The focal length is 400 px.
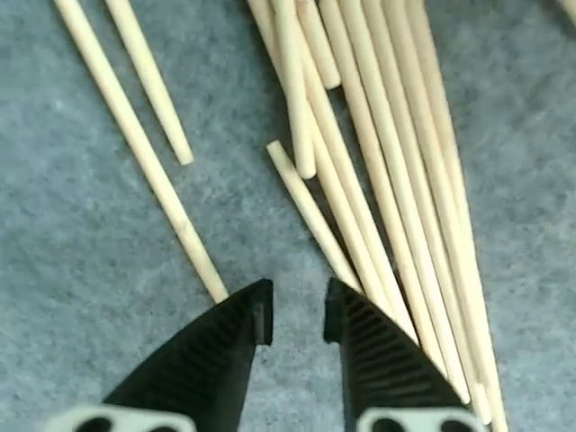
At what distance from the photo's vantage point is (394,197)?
0.131 metres

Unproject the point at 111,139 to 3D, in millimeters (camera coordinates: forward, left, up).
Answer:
(126, 58, 24)

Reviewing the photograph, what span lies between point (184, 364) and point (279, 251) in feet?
0.187

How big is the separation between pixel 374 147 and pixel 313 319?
0.216 feet

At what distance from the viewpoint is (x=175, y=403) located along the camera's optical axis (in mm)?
78

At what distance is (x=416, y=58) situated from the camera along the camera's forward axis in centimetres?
11.7

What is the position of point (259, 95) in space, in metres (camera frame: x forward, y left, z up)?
(0.124, 0.012, 0.037)

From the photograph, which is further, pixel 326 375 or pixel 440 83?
pixel 326 375

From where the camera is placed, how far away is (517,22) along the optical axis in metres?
0.120

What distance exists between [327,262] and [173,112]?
70 mm

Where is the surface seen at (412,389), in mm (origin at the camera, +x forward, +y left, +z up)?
(83, -23, -35)

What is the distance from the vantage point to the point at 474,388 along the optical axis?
0.150 metres

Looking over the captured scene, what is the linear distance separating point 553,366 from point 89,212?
0.178 meters

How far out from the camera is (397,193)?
129mm

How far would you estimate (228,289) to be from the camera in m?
0.143

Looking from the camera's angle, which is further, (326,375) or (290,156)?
(326,375)

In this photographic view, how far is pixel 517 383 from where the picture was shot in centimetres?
15.8

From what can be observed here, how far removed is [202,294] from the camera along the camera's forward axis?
0.143 metres

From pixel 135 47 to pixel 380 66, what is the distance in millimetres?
71

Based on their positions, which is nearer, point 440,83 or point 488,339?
point 440,83

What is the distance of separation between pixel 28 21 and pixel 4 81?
1.9 cm
